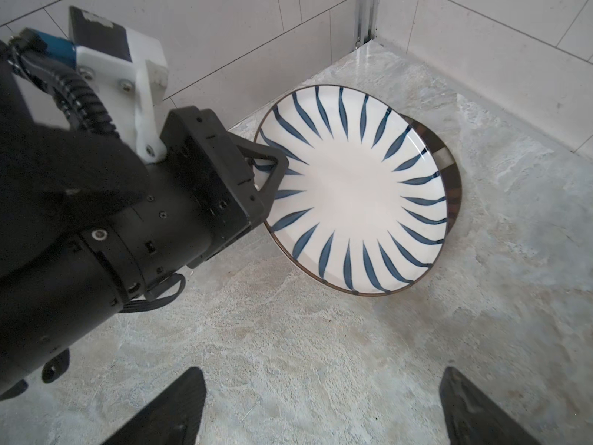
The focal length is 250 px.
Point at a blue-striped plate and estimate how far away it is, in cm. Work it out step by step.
Position in the image: (356, 220)
Endpoints: (339, 87), (367, 294)
Span in pixels = sqrt((367 - 339)^2 + (294 - 87)^2) = 209 px
True span: about 20.1 cm
Depth = focal length * true span / span in pixels = 250 * 20.1 / 209 = 24.0 cm
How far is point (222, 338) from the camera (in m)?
0.266
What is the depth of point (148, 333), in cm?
27.6
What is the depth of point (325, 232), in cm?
23.5
